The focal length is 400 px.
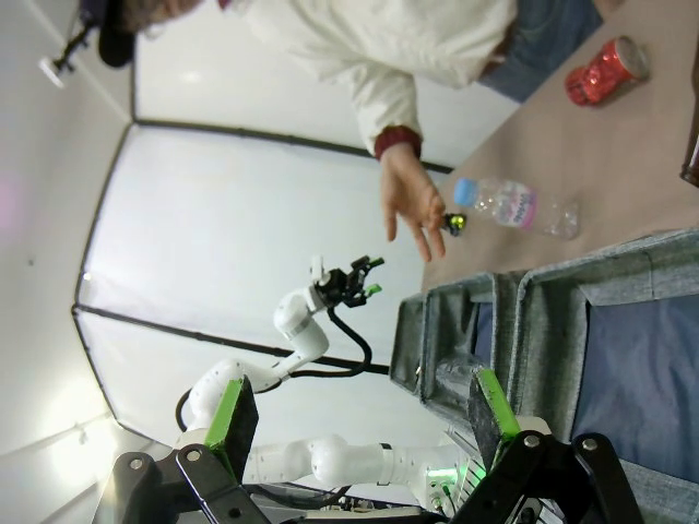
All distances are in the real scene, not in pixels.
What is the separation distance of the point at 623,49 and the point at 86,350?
1.994 m

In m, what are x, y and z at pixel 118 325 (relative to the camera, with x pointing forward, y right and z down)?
(1.432, -0.947, 0.230)

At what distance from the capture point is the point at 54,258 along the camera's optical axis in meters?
1.603

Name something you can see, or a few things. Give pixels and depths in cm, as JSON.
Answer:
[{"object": "red can", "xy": [606, 71], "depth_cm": 33.9}]

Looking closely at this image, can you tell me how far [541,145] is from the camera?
576mm

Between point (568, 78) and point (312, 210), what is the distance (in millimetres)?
1284

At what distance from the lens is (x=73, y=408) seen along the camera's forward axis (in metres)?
1.748

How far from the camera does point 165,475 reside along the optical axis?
92 mm

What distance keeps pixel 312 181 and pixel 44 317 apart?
1.488 meters

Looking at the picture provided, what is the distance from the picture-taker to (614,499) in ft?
0.216

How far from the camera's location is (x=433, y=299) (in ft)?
2.375

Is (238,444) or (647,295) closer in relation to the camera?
(238,444)

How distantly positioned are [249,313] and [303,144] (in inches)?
29.84

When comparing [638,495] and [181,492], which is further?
[638,495]

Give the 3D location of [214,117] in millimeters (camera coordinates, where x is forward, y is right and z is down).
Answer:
(1593, -593, -668)

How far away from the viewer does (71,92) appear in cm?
153.1

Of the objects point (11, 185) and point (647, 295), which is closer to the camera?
point (647, 295)

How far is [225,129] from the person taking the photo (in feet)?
5.422
